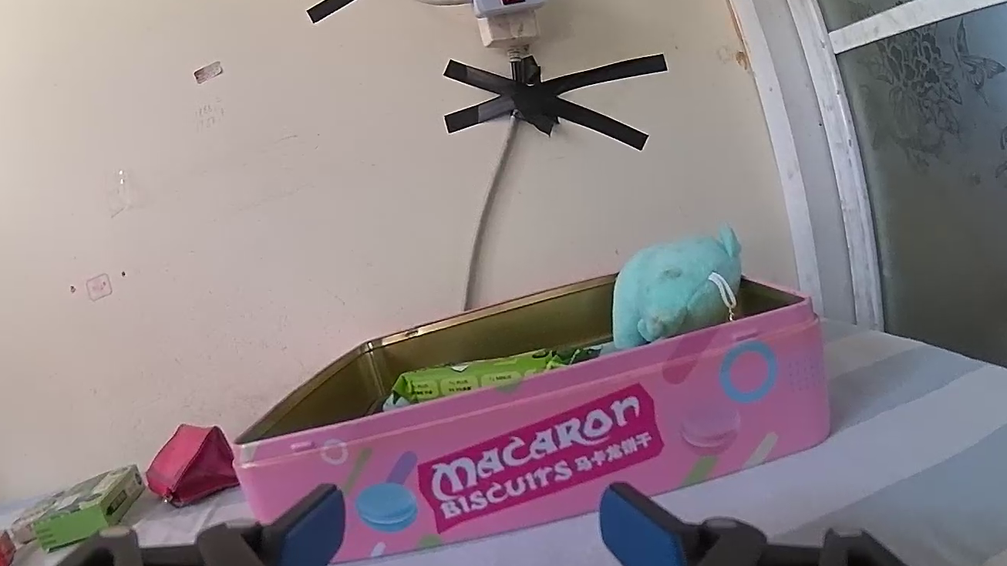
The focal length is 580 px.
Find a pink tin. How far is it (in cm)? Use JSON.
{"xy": [725, 399], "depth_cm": 24.5}
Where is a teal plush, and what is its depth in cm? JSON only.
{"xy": [665, 294], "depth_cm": 33.6}
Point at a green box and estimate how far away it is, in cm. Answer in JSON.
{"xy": [90, 507], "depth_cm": 38.5}
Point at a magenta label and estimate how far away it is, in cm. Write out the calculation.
Position in the image: (601, 437)
Edge pixels: (429, 502), (655, 418)
Size in pixels = sqrt((655 - 429)**2 + (502 - 418)**2) = 241 px
Actual size ~ 11.1 cm
Distance from the camera = focal length * actual size / size in pixels = 580 * 11.1 / 241 = 26.7 cm
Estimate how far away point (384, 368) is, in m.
0.561
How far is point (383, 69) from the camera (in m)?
0.511
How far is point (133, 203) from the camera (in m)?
0.522
